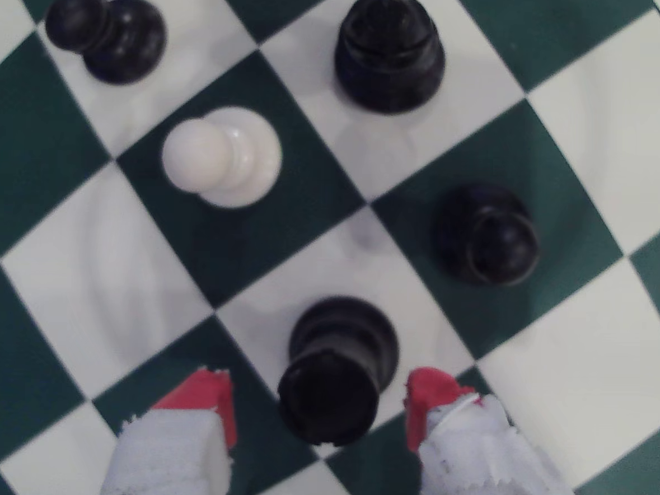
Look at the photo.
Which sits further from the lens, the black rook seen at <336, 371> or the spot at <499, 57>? The spot at <499, 57>.
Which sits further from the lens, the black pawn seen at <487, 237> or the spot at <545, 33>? The spot at <545, 33>.
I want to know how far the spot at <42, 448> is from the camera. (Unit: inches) 5 in.
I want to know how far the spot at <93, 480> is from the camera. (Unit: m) 0.14 m.
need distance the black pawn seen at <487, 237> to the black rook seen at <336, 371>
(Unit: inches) 1 in.
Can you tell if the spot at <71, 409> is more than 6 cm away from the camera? Yes.
